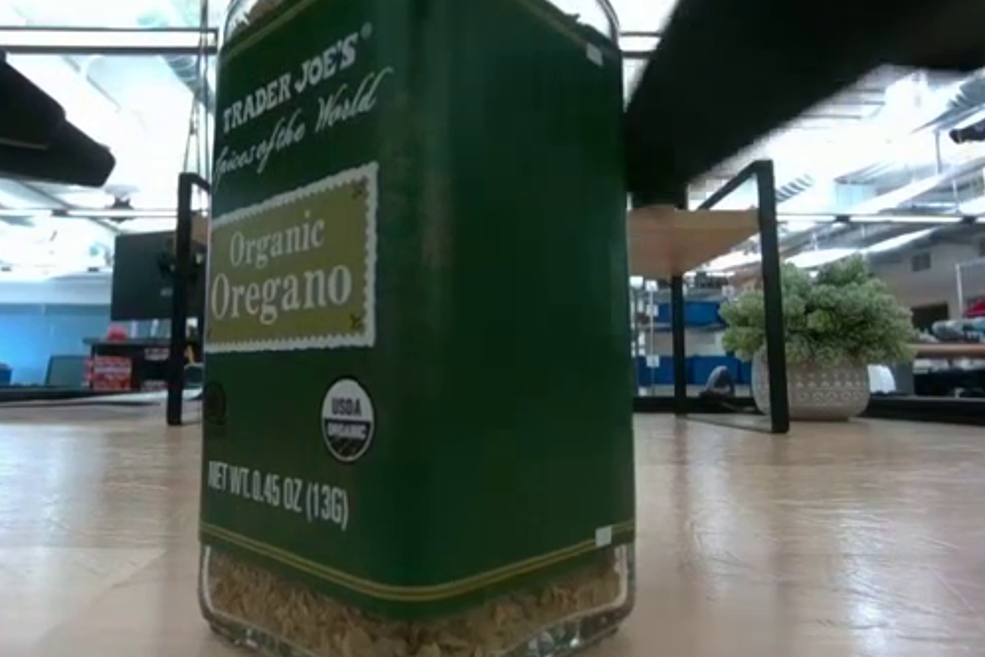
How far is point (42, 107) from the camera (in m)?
0.153
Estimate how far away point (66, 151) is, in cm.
19.8
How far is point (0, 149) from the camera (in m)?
0.196
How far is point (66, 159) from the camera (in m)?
0.198
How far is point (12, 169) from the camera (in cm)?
19.6
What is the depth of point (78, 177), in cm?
19.9
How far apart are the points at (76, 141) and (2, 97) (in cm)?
5.1
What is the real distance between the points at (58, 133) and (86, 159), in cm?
1.1
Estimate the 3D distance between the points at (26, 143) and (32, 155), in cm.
0.4
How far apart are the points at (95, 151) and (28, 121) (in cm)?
4.9
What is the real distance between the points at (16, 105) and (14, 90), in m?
0.004
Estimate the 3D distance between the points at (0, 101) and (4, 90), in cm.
0.3
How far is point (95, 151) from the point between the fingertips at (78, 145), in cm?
2.3
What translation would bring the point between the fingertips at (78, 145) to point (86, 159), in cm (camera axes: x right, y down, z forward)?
-0.9, -0.1, 2.1
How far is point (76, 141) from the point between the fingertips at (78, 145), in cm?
2.4
